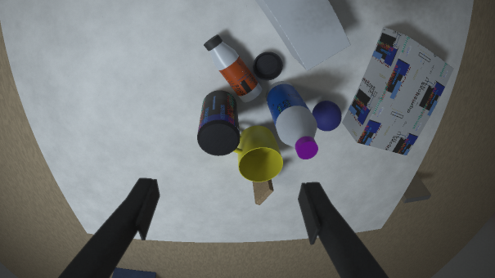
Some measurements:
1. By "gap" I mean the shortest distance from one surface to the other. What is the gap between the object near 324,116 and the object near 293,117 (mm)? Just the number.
32
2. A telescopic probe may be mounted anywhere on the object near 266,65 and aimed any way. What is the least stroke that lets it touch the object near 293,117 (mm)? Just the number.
13
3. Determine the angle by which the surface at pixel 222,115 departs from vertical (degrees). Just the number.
0
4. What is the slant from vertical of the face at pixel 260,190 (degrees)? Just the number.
1
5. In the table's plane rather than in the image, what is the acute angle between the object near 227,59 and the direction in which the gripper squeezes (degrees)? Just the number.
54
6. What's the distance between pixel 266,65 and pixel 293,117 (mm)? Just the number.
136
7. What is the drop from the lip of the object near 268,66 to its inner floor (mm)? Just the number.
10
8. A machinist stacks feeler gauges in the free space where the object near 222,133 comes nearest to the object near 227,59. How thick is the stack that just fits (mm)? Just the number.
12
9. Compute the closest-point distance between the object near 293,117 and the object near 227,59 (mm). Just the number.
18
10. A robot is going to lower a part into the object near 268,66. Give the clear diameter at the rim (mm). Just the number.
48
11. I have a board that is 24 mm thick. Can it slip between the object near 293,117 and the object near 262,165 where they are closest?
yes
